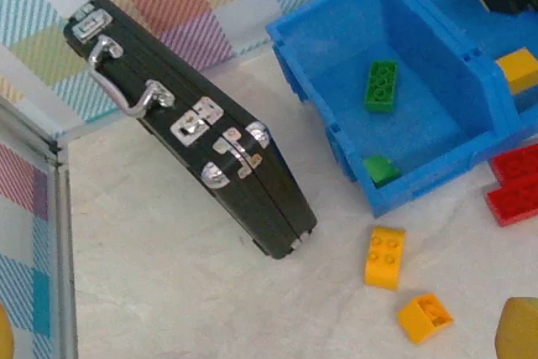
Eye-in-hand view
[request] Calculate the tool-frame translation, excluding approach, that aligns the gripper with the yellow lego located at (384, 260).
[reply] 134 millimeters right, 246 millimeters down
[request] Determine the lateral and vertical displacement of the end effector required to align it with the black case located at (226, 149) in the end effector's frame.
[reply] 17 millimeters left, 94 millimeters down
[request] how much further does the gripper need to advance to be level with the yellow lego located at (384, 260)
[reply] 314 millimeters
